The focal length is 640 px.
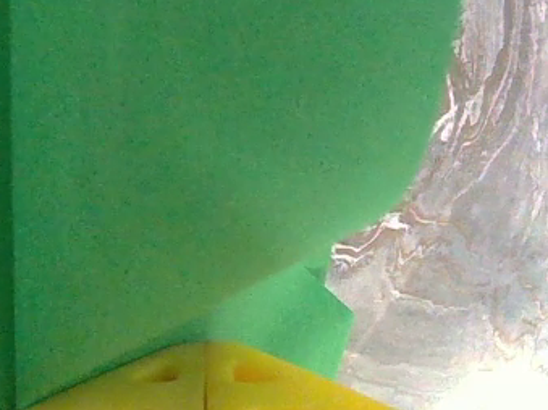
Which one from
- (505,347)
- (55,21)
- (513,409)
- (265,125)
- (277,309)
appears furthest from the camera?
(513,409)

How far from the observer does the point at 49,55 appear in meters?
0.058

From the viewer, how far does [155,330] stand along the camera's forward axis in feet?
0.269

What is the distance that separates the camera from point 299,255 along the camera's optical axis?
0.103 meters

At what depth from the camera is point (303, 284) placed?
0.361 feet

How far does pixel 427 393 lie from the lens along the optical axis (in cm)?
17.8

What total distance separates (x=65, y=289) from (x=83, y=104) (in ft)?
0.069

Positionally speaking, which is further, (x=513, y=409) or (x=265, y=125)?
(x=513, y=409)

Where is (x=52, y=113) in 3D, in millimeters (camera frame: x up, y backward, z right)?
(9, -60, -22)

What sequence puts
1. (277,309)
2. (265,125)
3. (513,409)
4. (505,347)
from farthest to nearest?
(513,409) > (505,347) > (277,309) > (265,125)

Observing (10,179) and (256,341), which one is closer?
(10,179)

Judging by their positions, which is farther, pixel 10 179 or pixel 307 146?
pixel 307 146

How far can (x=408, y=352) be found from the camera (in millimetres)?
159

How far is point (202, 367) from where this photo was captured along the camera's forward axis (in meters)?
0.082

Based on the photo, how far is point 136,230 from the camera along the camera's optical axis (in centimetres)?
7.3

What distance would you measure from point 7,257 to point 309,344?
0.068 m

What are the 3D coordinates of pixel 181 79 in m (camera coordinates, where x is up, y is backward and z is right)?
(0.014, -0.070, -0.010)

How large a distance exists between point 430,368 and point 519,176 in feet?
0.181

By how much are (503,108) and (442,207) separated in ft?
0.094

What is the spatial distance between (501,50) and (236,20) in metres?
0.087

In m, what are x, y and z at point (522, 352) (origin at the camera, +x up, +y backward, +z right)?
(-0.051, -0.240, 0.086)

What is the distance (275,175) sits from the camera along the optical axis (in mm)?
90
